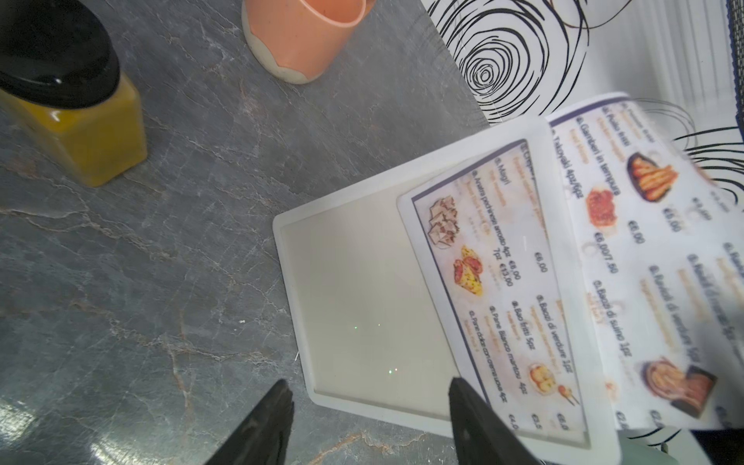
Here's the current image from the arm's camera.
[request] How far forward must the end effector still travel before its fingertips come level with the DIM SUM INN menu at pixel 655,220?
Options: 2.8 centimetres | 4.1 centimetres
[reply] 4.1 centimetres
[request] How far does the hand have to reach forward to get level with the orange mug at pixel 298,33?
Options: 8.1 centimetres | 12.7 centimetres | 19.7 centimetres
[reply] 19.7 centimetres
[request] The DIM SUM INN menu at pixel 655,220 relative to the end effector axis, up/down, as seen from the wrist camera?
Options: down: 4.3 centimetres | up: 4.3 centimetres
[reply] up: 4.3 centimetres
